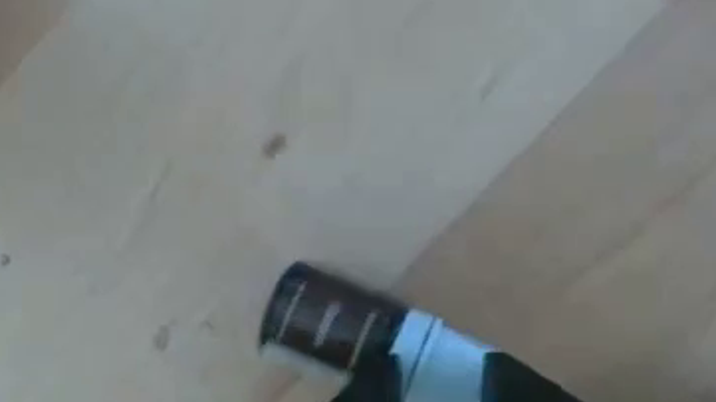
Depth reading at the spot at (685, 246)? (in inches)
4.7
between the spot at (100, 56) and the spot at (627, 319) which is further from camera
spot at (100, 56)
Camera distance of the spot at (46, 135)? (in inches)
5.6
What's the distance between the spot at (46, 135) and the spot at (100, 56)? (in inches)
0.8
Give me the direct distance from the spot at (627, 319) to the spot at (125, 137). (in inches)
4.3
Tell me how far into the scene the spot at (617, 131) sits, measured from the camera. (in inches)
4.8
